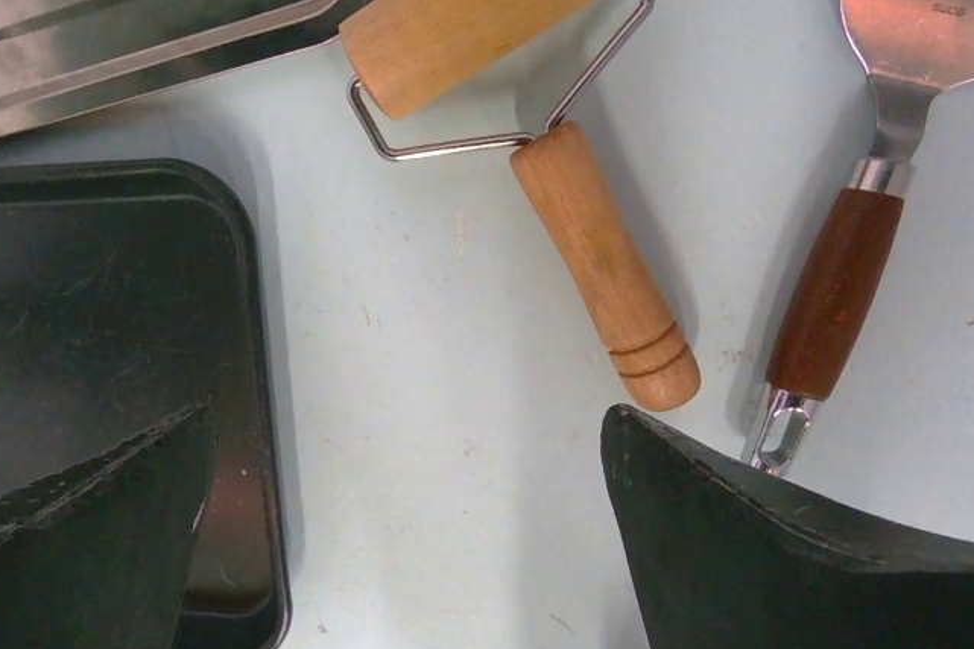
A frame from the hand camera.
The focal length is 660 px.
1. For the brown handle @ [556, 163], is its width over 5.4 cm?
No.
2. Along whichever side is longest, how long is the brown handle @ [556, 163]? Roughly is fine. Reply in plain English.
The longest visible dimension of the brown handle @ [556, 163] is 11 cm.
3. How far is the brown handle @ [556, 163] from the black tray @ [6, 309]? Roughly is fine. Reply in plain English.
Taking depth into account, the brown handle @ [556, 163] and the black tray @ [6, 309] are 27 cm apart.
